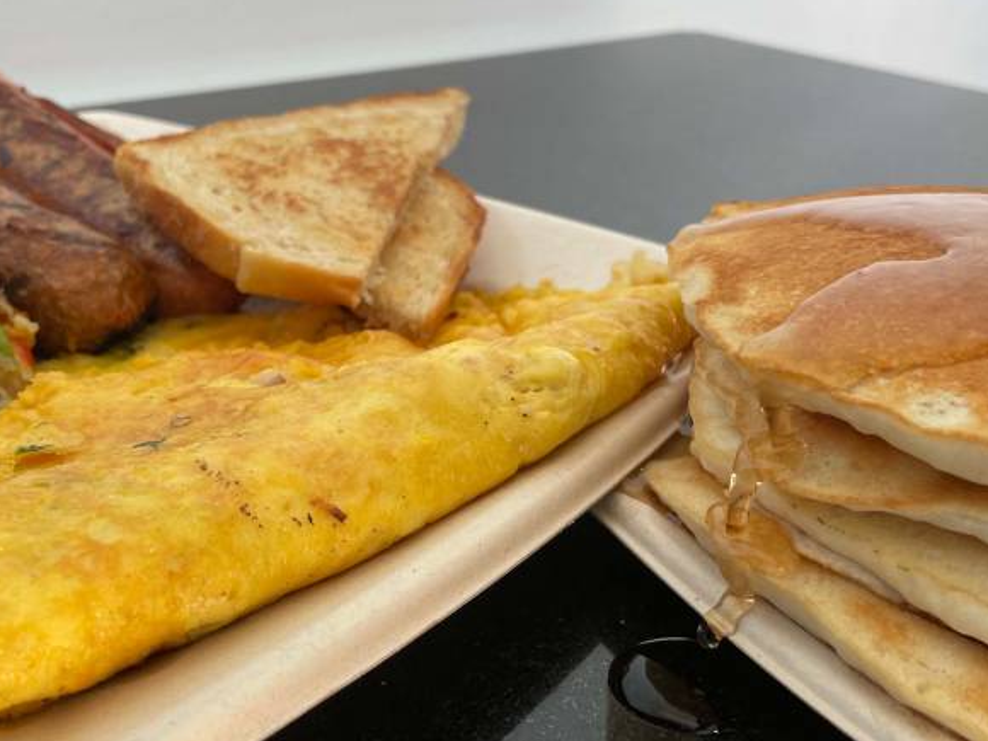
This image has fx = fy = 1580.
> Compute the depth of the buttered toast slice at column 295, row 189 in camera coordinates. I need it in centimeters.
42 cm
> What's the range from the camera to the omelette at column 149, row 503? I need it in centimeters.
25 cm
